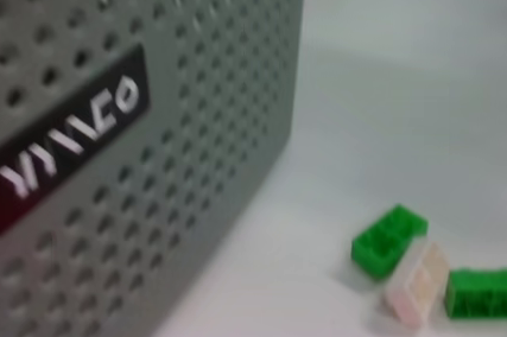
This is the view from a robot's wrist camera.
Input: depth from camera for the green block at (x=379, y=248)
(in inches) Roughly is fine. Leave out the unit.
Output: 11
